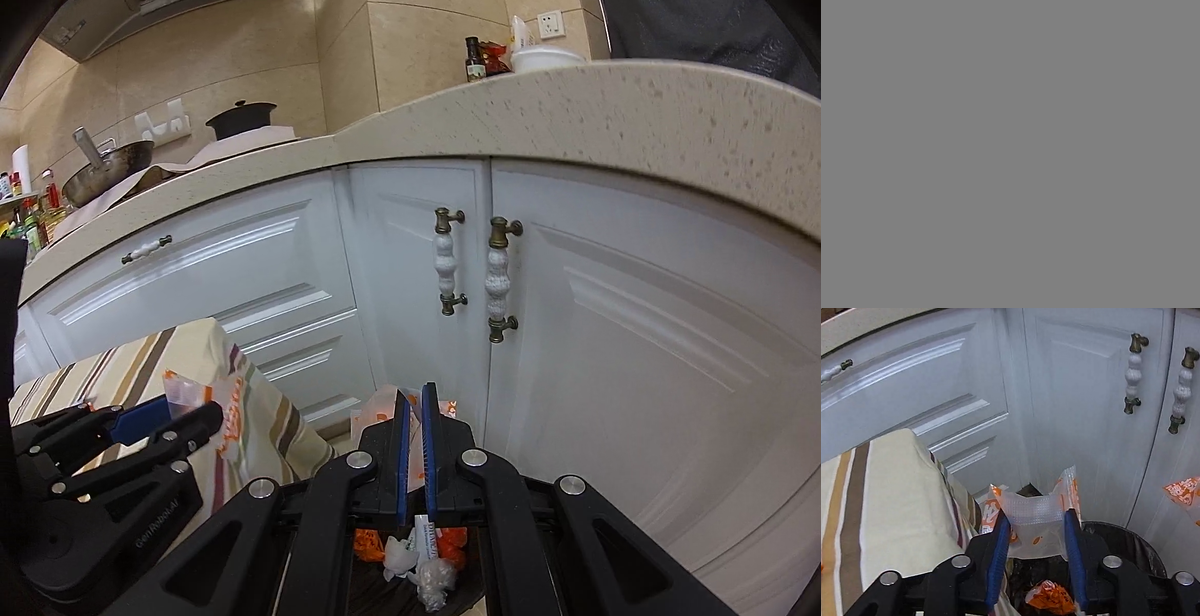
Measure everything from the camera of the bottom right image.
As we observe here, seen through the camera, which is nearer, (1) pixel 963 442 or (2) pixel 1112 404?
(2) pixel 1112 404

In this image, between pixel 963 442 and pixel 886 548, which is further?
pixel 963 442

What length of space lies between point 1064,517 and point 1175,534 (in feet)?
1.232

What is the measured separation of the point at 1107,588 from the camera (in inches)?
2.62

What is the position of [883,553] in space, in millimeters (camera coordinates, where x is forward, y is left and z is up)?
(184, 116, -81)

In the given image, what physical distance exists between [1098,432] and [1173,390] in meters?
0.187

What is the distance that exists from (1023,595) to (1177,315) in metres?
0.496

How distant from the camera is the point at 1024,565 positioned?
406mm

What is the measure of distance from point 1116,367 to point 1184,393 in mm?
127

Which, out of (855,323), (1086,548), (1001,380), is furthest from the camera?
(1001,380)

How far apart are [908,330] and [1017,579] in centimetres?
52.1

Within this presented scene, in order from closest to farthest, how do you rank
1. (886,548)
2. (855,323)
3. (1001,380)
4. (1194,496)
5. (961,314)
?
(1194,496), (886,548), (855,323), (961,314), (1001,380)

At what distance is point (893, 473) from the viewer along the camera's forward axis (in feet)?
0.887

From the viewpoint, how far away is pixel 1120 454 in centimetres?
40.0

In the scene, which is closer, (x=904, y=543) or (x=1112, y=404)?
(x=904, y=543)

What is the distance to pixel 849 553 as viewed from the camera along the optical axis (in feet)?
0.610

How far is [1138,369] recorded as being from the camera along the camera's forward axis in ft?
0.864

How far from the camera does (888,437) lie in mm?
342

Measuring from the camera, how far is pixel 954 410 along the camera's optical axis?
22.80 inches

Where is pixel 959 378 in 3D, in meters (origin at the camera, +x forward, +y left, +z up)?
(0.533, 0.123, 0.194)

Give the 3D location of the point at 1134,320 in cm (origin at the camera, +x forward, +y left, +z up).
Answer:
(24.7, -15.9, 18.8)

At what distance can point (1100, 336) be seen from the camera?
1.035 feet

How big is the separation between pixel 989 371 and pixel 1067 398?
22.0 cm
